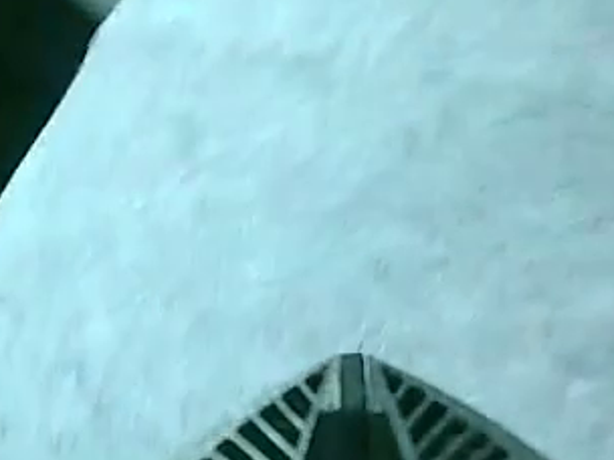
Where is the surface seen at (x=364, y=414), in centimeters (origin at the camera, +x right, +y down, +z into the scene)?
(0.8, 2.5, 12.3)

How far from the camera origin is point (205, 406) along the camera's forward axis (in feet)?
1.137

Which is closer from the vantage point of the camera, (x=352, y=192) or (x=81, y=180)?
(x=352, y=192)

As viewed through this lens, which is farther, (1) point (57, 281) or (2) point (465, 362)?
(1) point (57, 281)

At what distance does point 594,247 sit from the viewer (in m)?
0.285

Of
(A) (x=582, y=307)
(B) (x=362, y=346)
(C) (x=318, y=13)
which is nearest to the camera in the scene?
(A) (x=582, y=307)

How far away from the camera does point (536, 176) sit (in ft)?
1.012

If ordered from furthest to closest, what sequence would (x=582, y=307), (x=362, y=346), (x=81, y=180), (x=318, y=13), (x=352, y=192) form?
1. (x=81, y=180)
2. (x=318, y=13)
3. (x=352, y=192)
4. (x=362, y=346)
5. (x=582, y=307)

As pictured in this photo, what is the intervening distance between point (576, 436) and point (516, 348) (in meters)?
0.035

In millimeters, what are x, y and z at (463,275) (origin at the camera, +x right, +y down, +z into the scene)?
(53, 16, 308)

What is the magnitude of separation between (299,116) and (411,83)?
0.173 ft

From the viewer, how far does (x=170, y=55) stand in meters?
0.452

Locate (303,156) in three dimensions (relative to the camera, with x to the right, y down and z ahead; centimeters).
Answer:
(-0.1, -3.0, 37.5)

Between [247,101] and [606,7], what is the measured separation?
162mm

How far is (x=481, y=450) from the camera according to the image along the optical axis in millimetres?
106

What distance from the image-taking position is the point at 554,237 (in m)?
0.294

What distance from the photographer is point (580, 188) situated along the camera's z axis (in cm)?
29.6

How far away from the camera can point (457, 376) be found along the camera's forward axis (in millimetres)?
293

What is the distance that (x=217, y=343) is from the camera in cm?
35.7

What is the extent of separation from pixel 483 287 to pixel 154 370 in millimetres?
141

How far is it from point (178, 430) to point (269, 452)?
242 millimetres

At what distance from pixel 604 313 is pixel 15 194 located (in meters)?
0.312

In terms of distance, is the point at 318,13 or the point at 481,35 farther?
the point at 318,13
